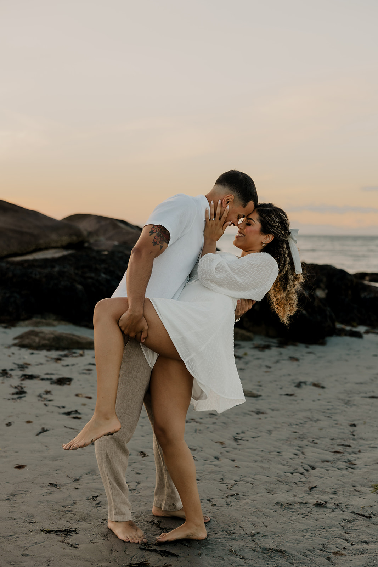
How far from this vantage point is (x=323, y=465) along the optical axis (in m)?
4.32

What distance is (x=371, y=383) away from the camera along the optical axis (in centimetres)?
741

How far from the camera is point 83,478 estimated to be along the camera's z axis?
3.67 meters

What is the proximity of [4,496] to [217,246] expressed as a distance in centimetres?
3199

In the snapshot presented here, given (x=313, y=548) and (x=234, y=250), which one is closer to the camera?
(x=313, y=548)

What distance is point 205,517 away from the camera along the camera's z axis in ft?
10.5

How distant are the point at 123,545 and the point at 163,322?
53.4 inches

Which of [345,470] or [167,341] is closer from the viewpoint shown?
[167,341]

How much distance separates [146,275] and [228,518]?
1858mm

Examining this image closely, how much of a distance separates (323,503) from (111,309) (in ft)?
7.55

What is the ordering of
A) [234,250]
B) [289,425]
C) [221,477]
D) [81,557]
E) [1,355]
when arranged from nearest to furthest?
[81,557]
[221,477]
[289,425]
[1,355]
[234,250]

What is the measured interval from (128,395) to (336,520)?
5.81 feet

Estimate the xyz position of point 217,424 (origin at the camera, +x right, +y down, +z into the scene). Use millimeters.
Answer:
(326, 1622, 5316)

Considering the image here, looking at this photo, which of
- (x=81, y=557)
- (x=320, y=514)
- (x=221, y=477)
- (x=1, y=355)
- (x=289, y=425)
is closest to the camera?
(x=81, y=557)

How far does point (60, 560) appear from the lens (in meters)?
2.51

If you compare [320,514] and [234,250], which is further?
[234,250]

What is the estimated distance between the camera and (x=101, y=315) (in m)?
2.63

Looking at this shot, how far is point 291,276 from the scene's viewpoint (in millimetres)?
3518

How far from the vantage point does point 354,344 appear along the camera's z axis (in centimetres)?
1048

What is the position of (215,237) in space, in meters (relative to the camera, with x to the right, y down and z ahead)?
(0.17, -0.30, 3.07)

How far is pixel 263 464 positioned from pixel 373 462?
1064 millimetres

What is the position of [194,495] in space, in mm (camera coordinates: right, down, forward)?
(35, 1301, 2840)

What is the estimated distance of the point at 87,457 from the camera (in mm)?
4098
